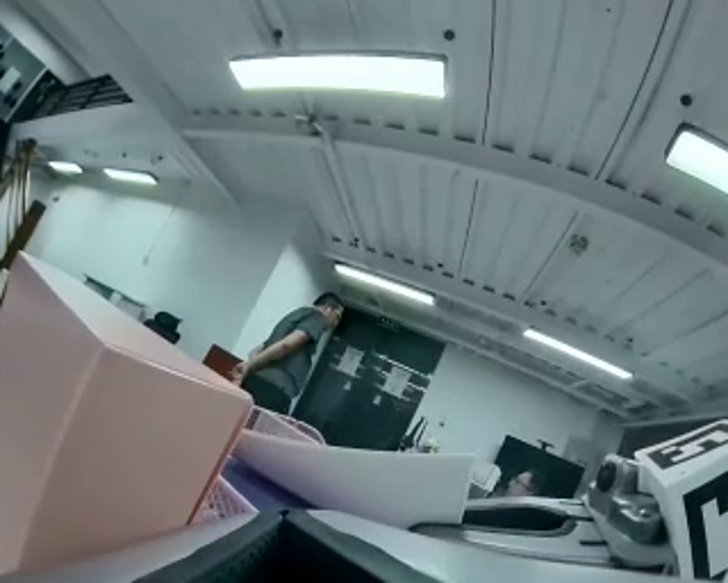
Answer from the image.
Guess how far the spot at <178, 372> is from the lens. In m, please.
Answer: 0.083m
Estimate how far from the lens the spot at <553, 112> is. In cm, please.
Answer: 176.8cm
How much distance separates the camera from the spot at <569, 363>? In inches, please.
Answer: 161.1in
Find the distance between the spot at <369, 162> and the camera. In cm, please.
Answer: 280.0cm
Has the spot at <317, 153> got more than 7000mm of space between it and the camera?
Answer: No
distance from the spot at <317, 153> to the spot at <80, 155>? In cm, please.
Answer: 374.8cm
